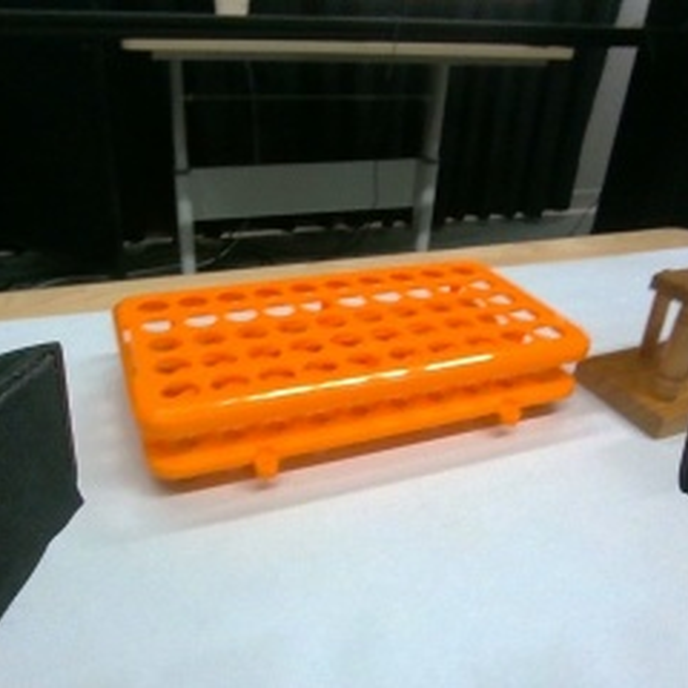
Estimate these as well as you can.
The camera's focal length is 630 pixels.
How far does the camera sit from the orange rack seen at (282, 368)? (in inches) Depth: 11.9 in.
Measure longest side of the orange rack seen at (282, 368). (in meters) My estimate is 0.237 m.
